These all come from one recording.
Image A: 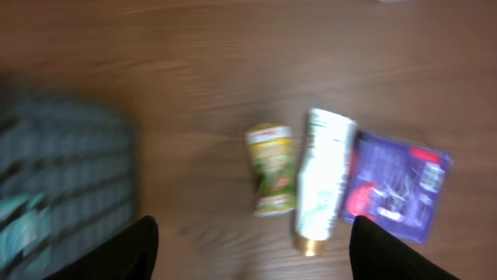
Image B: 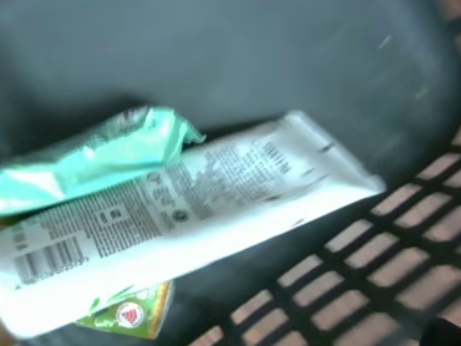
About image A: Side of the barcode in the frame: right.
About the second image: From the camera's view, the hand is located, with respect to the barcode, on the right.
